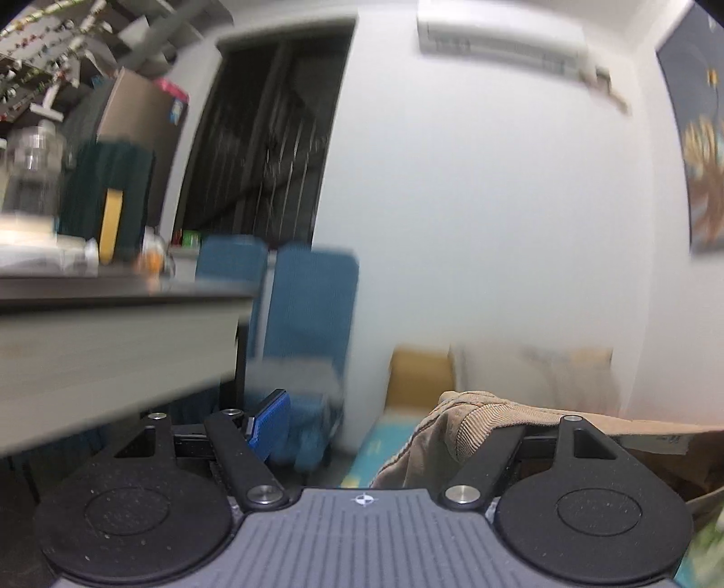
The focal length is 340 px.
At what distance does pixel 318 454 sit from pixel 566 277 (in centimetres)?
114.3

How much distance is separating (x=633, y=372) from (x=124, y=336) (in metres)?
1.720

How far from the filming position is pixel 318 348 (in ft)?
4.396

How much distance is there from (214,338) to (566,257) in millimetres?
1273

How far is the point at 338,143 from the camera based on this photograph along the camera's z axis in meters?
1.328

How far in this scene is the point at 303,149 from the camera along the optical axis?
1422mm

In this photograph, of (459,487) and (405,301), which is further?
(405,301)

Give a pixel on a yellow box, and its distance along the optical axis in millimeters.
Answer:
(421, 376), 1170 millimeters

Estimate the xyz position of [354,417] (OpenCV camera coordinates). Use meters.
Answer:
(-0.043, 0.423, 1.375)

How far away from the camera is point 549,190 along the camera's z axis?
1174 mm

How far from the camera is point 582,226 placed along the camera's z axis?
3.785 ft

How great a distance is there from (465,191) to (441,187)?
9.6cm

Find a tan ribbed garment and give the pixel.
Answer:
(462, 420)

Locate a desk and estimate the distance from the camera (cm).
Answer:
[113,326], 37.3 cm

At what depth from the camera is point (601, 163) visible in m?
1.109

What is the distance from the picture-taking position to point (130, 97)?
3.696ft

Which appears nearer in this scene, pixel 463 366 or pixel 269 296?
pixel 463 366

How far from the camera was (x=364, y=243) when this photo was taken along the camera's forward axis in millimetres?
1337

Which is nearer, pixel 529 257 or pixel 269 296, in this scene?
pixel 529 257

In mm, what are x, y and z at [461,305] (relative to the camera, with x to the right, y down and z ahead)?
(372, -45, 1267)
